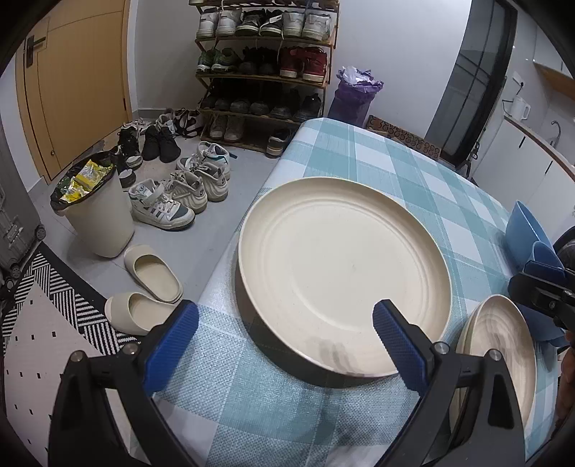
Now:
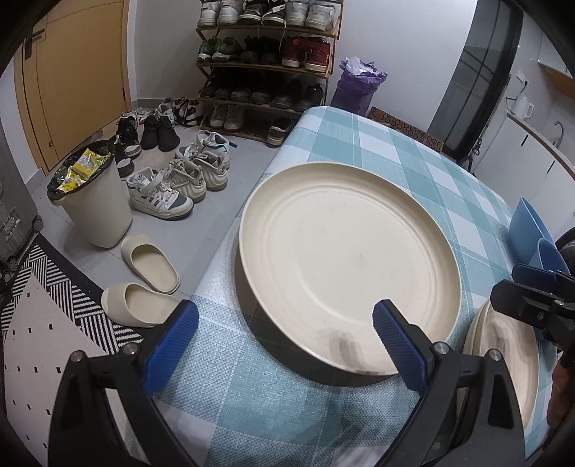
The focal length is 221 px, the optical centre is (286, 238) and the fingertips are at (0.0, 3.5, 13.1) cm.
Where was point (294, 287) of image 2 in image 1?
[290, 297]
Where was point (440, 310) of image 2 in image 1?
[432, 315]
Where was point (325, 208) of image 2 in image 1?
[320, 221]
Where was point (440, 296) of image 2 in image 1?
[432, 302]
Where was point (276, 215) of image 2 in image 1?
[273, 229]
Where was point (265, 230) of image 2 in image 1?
[263, 243]
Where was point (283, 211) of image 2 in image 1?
[280, 225]
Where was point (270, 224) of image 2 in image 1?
[267, 238]
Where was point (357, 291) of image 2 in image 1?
[350, 298]
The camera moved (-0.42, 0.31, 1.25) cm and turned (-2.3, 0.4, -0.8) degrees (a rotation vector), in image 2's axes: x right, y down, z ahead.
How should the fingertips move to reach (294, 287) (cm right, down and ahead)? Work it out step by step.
Match in image 1: (290, 297)
Lens distortion: small
Corrected for the turn = (290, 297) rotated by (2.3, -0.4, 0.8) degrees = (288, 288)
Shift in x = 288 - 294 = -6 px, too small to triangulate
Estimated depth ≈ 14.9 cm
Right of the camera = (x - centre x) × depth / focal length = (294 - 286) × 14.9 / 221 = 0.5 cm
Down from the camera = (y - centre y) × depth / focal length = (287 - 238) × 14.9 / 221 = 3.3 cm
Offset = (right, down, depth) - fingertips = (0.5, 3.3, 14.9) - (0.0, 3.5, 13.1) = (0.5, -0.2, 1.8) cm
Between the fingers? no
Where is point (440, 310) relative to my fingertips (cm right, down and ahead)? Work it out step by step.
Match in image 1: (432, 315)
Lens distortion: too large to triangulate
Estimated depth ≈ 14.7 cm
Right of the camera ≈ 13.2 cm
Down from the camera ≈ 6.1 cm
Offset = (right, down, depth) - fingertips = (13.2, 6.1, 14.7) - (0.0, 3.5, 13.1) = (13.2, 2.6, 1.6) cm
Between the fingers? no
